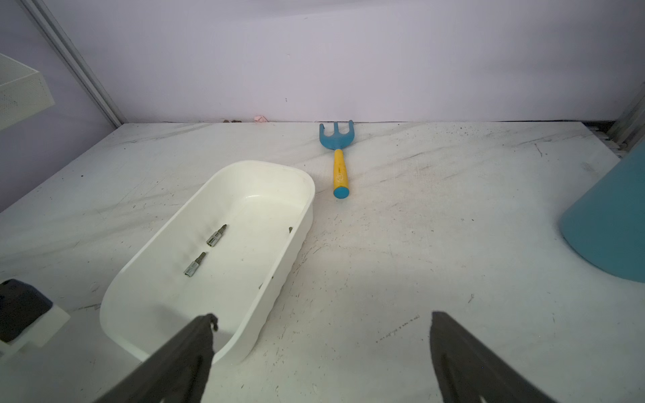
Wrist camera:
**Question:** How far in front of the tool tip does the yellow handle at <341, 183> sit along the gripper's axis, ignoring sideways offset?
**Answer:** About 26.6 cm.

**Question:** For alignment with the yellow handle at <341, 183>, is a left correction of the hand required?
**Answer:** No.

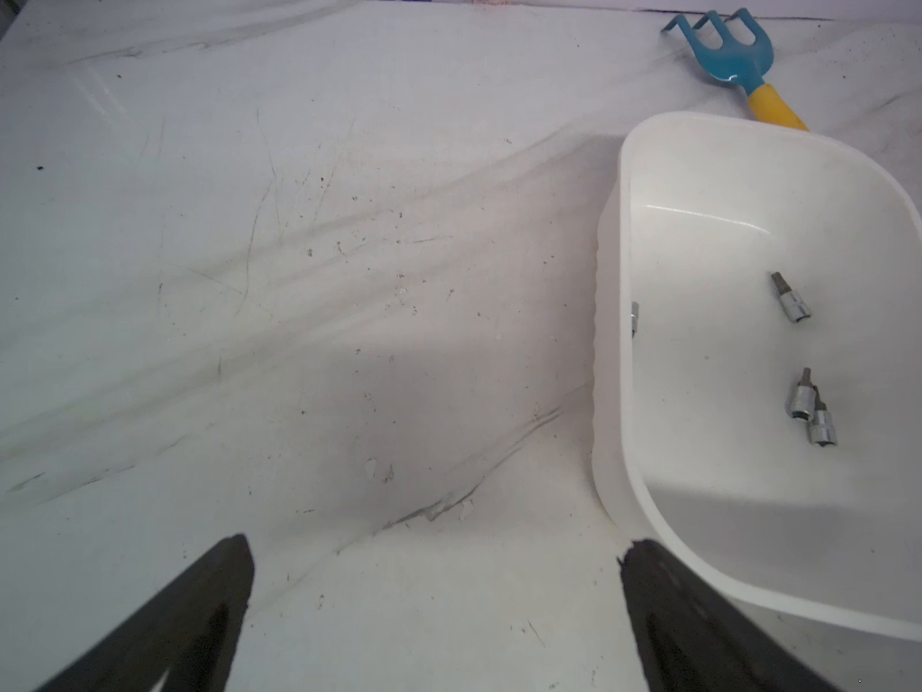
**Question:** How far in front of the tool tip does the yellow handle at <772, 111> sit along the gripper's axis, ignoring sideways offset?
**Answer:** About 29.4 cm.

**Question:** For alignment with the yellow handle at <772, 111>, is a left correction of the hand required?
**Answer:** No.

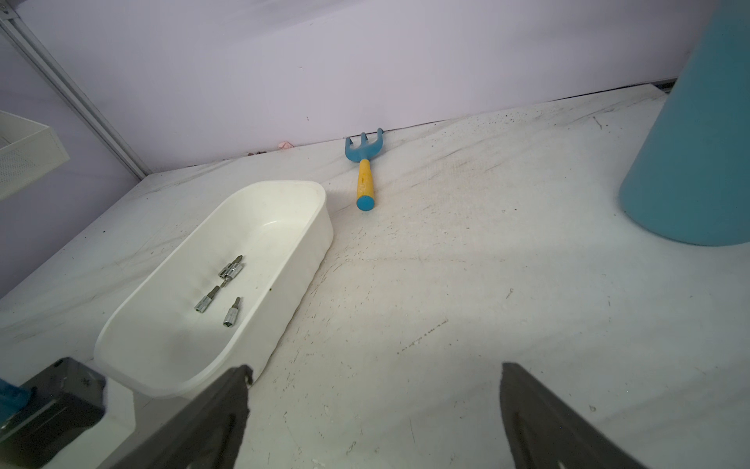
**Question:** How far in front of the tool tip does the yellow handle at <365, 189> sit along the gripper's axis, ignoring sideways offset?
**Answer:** About 29.4 cm.

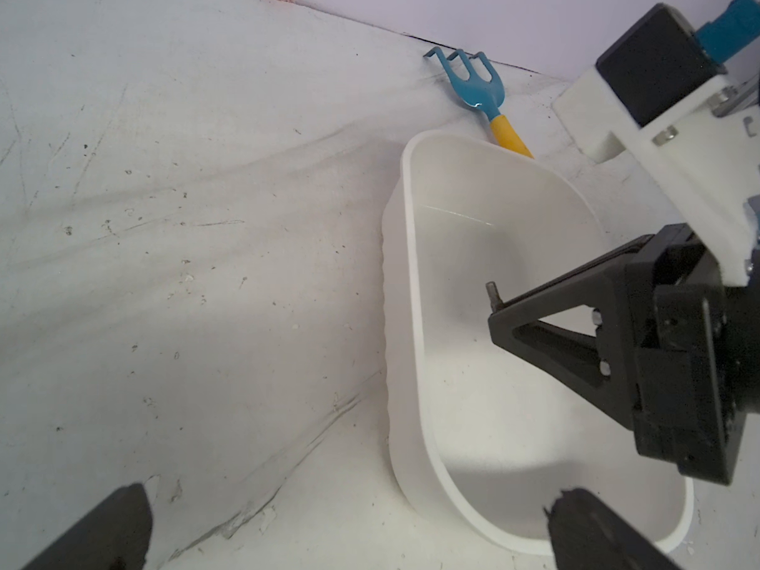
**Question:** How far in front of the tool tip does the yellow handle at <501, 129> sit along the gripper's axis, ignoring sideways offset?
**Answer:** About 37.8 cm.

